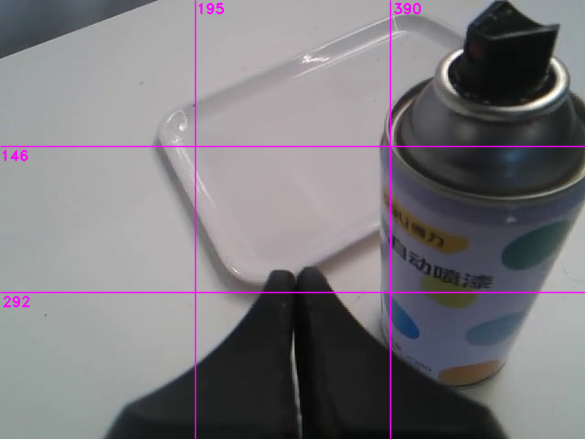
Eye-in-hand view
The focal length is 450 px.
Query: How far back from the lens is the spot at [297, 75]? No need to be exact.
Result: Around 39 centimeters.
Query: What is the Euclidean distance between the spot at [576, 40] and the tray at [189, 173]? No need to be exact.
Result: Roughly 33 centimeters in a straight line.
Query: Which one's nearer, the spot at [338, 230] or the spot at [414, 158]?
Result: It's the spot at [414, 158].
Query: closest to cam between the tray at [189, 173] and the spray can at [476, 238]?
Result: I'd say the spray can.
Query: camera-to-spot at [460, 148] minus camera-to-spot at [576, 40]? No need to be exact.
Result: About -25 centimeters.
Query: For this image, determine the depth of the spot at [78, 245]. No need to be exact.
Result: Its depth is about 30 centimeters.
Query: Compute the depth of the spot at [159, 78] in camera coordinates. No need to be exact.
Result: Looks like 42 centimeters.
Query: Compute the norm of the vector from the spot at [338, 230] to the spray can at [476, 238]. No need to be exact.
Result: Around 16 centimeters.
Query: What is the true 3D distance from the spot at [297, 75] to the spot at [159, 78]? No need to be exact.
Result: 13 centimeters or so.
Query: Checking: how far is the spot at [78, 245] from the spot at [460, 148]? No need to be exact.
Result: ~27 centimeters
